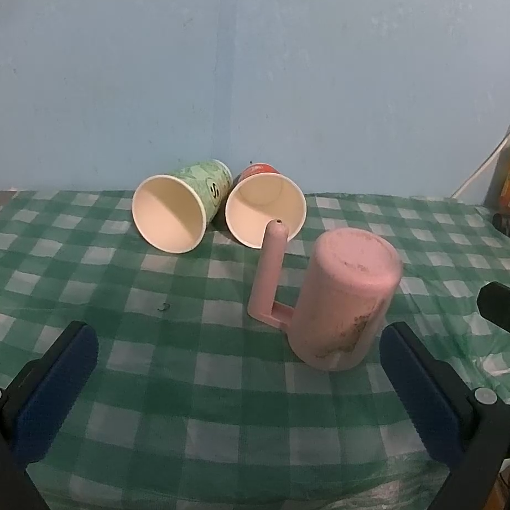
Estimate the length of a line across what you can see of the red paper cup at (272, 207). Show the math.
Physical size ~ 9.1 cm
Edge pixels: (225, 218), (305, 200)
Apparent size = sqrt((305 - 225)**2 + (218 - 200)**2) = 82 px
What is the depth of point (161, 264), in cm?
34.8
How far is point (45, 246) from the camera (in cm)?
35.2
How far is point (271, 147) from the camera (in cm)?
47.2
